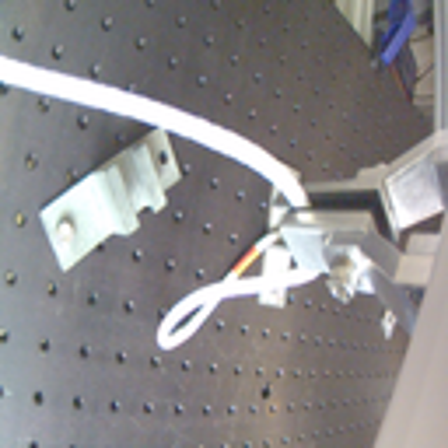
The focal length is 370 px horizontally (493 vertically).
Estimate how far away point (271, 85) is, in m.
0.29
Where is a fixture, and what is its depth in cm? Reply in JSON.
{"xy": [117, 201], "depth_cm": 18.7}
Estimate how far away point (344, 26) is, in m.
0.36
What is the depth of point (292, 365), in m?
0.32
